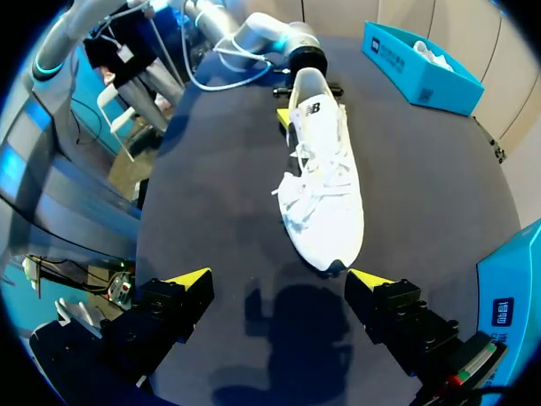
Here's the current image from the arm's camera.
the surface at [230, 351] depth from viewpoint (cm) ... 20
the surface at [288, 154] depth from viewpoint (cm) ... 31
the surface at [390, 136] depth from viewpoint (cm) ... 30
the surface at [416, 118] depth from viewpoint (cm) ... 31
